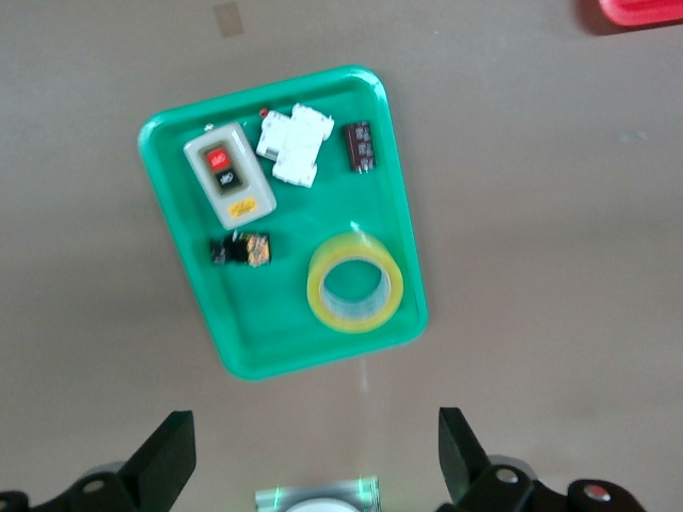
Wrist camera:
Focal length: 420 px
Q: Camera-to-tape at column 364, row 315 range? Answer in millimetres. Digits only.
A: 500
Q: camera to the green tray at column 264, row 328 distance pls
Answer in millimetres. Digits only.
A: 536
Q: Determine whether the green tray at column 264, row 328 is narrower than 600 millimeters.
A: yes
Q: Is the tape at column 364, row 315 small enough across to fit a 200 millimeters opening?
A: yes
